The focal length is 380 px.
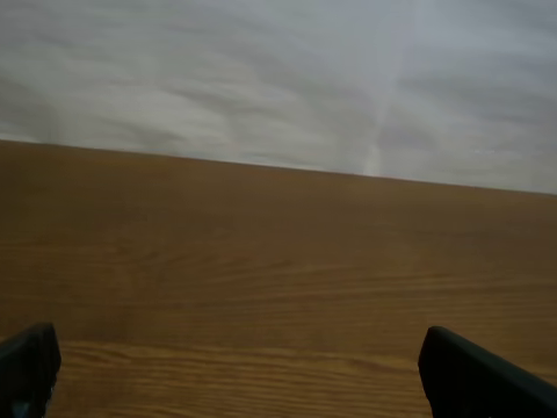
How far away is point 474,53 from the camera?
595mm

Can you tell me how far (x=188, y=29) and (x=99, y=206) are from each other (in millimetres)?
283

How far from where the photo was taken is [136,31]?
1.700 feet

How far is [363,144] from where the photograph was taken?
2.134 feet

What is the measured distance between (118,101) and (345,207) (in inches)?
15.04

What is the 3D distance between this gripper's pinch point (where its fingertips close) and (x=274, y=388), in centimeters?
21.0

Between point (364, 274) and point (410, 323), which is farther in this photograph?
point (364, 274)

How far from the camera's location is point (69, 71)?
531 mm

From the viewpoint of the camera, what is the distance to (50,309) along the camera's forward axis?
299mm

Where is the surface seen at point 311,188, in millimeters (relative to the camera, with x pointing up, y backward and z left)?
(31, -587, -49)

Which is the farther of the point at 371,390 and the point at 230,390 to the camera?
the point at 371,390

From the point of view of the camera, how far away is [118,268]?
35.7 centimetres

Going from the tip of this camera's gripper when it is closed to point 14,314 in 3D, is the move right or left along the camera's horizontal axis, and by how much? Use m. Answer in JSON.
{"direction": "left", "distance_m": 0.208}

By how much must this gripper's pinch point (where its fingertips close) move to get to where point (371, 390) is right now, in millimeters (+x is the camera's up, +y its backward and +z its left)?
(-104, -201, -82)

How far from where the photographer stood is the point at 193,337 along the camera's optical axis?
30.5 centimetres

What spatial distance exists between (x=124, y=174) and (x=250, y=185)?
183 mm

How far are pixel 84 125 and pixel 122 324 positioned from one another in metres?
0.403

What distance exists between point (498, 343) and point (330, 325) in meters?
0.159

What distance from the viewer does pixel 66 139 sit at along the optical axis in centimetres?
58.2

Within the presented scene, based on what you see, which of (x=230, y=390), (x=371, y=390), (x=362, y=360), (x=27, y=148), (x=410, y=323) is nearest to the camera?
(x=230, y=390)

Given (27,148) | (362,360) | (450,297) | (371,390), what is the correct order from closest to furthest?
(371,390)
(362,360)
(450,297)
(27,148)

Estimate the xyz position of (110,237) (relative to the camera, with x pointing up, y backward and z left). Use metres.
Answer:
(-0.031, -0.395, 0.184)

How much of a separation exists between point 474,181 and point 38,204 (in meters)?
0.700

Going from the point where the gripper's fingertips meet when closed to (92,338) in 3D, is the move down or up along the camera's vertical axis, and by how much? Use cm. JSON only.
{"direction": "down", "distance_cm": 6.8}

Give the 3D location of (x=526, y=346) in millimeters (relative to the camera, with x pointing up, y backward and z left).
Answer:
(-128, -376, -229)

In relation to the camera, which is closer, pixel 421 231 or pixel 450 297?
pixel 450 297

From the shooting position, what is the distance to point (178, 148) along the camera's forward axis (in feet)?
2.018
